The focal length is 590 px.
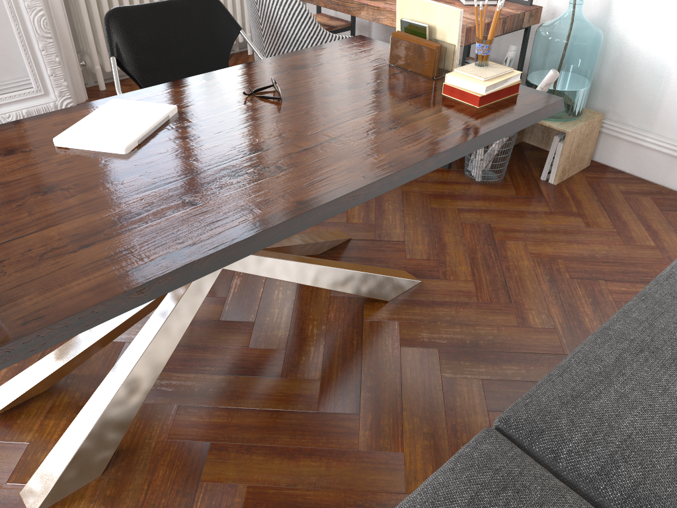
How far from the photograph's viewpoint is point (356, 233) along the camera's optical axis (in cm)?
267

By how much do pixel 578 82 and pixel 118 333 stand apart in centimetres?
237

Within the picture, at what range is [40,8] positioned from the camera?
134 inches

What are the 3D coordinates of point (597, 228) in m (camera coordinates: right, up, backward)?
(1.20, 0.18, -2.71)

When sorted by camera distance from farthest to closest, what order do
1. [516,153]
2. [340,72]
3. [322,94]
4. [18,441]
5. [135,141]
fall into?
[516,153], [340,72], [322,94], [18,441], [135,141]

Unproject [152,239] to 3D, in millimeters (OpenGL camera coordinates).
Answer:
(-405, 59, -1276)

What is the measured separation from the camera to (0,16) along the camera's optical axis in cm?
340

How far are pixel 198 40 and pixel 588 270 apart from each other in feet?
6.57

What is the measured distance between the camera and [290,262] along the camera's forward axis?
2042mm

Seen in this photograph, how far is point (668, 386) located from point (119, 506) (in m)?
1.45

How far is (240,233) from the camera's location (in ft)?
4.26

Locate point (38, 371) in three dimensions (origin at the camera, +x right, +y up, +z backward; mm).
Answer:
(-944, -329, -1846)

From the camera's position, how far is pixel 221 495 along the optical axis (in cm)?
161

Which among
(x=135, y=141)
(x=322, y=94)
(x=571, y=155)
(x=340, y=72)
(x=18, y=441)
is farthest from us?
(x=571, y=155)

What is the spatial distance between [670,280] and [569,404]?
2.25 ft

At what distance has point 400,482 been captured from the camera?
165 cm

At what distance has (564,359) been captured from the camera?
1.58m

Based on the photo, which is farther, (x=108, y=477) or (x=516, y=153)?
(x=516, y=153)

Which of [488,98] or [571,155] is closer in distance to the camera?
[488,98]

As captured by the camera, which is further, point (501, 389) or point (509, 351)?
point (509, 351)

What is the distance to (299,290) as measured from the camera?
2331 millimetres

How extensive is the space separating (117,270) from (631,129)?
283 centimetres

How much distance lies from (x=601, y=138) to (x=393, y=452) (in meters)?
2.32
